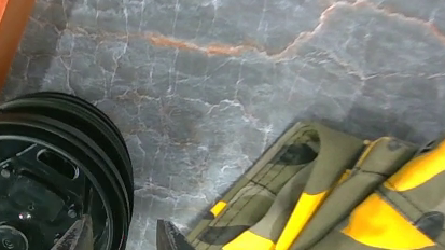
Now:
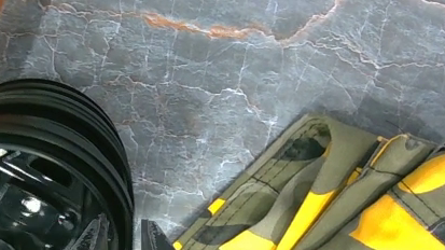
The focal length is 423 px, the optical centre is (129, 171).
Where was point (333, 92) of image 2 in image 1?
[323, 101]
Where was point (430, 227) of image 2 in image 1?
[415, 222]
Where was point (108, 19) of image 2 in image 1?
[116, 41]
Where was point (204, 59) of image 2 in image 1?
[203, 74]
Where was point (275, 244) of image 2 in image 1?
[273, 242]
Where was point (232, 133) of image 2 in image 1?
[230, 140]
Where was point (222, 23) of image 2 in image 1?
[218, 41]
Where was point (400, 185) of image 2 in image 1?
[385, 184]
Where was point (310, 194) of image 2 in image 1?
[304, 195]
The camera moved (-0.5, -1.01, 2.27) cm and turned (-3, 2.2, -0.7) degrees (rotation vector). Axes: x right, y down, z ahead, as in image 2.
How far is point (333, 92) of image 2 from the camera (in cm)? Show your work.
Same point in image 1: (323, 101)
Lens distortion: small
Without the rotation = (323, 101) rotated by (3, -2.2, 0.7) degrees = (306, 82)
Shift in x = 306 − 333 = -27 px
Pixels from centre = 306 − 129 = 177 px
Depth = (focal length × move right − pixels from centre × move ahead) / shift = (423 × (-0.5) − 177 × 2.27) / (-27) = (-211.5 − 401.79) / (-27) = -613.29 / (-27) = 22.7 cm
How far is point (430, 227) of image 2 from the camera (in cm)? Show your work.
Same point in image 1: (415, 222)
Lens distortion: small
Without the rotation = (415, 222) rotated by (3, -2.2, 0.7) degrees = (390, 202)
Shift in x = 390 − 430 = -40 px
Pixels from centre = 390 − 129 = 261 px
Depth = (focal length × move right − pixels from centre × move ahead) / shift = (423 × (-0.5) − 261 × 2.27) / (-40) = (-211.5 − 592.47) / (-40) = -803.97 / (-40) = 20.1 cm
